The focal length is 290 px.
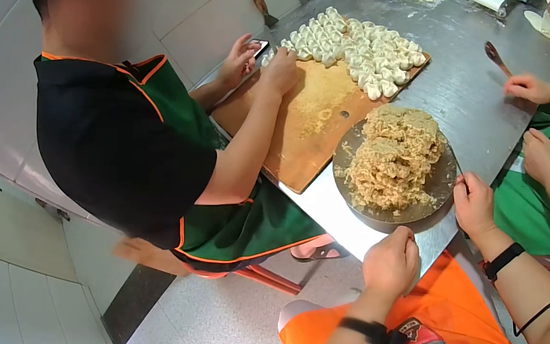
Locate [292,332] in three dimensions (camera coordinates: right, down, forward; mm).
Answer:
(26, 374, 614)

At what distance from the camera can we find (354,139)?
544mm

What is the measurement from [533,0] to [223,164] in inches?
44.79

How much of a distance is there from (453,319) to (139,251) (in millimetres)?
1008

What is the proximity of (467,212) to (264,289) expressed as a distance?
0.93 meters

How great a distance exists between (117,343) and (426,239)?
1.63 metres

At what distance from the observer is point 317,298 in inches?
42.06

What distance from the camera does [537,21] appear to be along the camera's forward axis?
555 millimetres

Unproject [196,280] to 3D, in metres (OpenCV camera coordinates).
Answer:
(-0.392, 0.494, 1.285)

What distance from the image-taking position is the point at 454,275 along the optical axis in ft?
1.55

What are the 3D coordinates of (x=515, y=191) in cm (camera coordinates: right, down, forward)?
(49.2, 2.9, 45.4)

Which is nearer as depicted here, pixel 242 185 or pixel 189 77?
pixel 242 185

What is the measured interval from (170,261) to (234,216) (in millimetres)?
785

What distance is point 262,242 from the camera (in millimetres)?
632

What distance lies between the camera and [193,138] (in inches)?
19.68

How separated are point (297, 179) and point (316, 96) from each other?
8.28 inches

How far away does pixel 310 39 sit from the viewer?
725mm

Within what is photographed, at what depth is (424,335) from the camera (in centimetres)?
39.8

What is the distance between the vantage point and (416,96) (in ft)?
1.94
